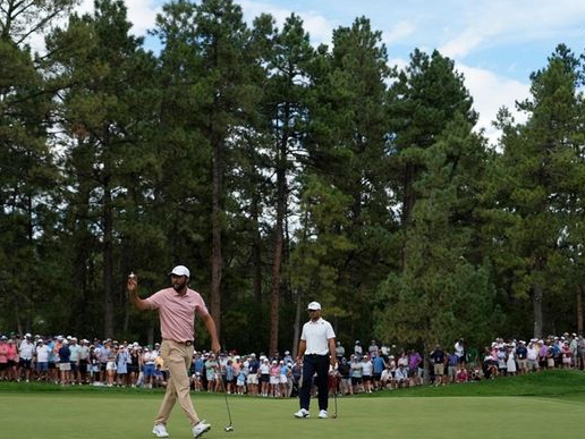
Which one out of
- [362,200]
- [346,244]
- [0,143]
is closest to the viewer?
[0,143]

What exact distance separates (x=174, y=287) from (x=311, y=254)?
43779 mm

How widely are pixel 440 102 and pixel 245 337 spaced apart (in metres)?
19.9

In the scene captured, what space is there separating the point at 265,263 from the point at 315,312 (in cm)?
5220

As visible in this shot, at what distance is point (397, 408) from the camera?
17113 mm

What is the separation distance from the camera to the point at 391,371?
147 ft

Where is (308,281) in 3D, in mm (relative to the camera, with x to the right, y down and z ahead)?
(924, 3510, 56762)

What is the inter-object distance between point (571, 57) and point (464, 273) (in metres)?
35.1

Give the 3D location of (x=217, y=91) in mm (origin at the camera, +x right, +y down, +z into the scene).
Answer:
(-4076, -6925, 54462)

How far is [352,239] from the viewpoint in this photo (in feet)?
208

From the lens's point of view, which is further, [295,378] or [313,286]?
[313,286]

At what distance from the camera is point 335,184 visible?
63509 millimetres

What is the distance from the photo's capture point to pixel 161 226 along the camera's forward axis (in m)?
52.5

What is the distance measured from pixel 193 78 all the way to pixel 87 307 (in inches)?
660

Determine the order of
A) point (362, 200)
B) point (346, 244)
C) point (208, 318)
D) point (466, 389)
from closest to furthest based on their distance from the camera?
1. point (208, 318)
2. point (466, 389)
3. point (346, 244)
4. point (362, 200)

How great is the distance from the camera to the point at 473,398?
19.7 m

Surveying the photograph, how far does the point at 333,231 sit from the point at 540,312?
13880 mm

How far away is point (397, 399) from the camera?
66.6ft

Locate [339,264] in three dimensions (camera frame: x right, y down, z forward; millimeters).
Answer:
(2934, 2830, 62944)

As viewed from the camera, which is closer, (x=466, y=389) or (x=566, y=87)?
(x=466, y=389)

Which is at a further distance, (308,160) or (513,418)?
(308,160)

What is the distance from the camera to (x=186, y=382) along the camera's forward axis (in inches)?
495

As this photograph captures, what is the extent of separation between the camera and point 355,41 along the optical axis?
67.9 meters
